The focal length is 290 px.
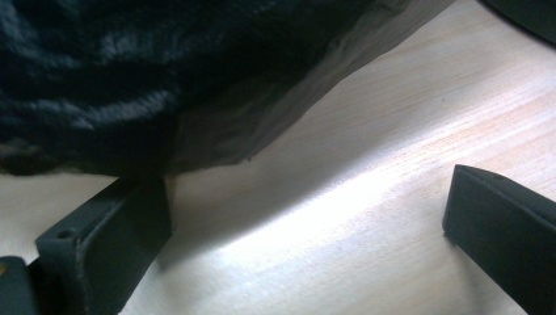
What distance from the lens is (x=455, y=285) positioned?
0.367ft

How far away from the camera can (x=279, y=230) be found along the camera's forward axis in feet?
0.394

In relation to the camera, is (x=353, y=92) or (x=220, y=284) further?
(x=353, y=92)

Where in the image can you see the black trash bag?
(164, 79)

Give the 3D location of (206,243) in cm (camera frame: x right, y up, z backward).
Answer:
(-2.9, -3.5, -11.6)

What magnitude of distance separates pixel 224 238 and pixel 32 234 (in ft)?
0.222

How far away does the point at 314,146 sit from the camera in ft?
0.444

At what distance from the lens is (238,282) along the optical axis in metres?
0.112

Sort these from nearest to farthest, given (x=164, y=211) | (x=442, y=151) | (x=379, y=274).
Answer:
(x=164, y=211) → (x=379, y=274) → (x=442, y=151)

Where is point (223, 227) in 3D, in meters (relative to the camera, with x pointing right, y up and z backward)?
(-0.023, -0.029, -0.120)

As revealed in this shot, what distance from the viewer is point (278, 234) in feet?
0.391

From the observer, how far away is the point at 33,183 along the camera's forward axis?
10.8cm

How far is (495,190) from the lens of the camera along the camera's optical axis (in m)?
0.073

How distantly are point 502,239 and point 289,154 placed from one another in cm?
8.4

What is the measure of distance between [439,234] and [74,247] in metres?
0.126

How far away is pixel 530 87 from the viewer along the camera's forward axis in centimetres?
15.1

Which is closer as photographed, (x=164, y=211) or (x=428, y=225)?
(x=164, y=211)

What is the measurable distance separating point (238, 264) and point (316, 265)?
0.032 m
